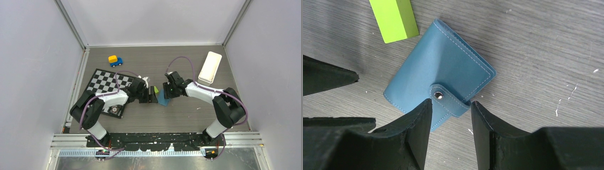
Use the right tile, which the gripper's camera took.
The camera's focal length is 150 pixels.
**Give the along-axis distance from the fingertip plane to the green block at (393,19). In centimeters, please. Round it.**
4 cm

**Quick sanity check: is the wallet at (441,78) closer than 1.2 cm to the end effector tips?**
no

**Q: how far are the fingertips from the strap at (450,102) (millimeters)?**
7 mm

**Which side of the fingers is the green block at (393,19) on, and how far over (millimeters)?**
49 mm left

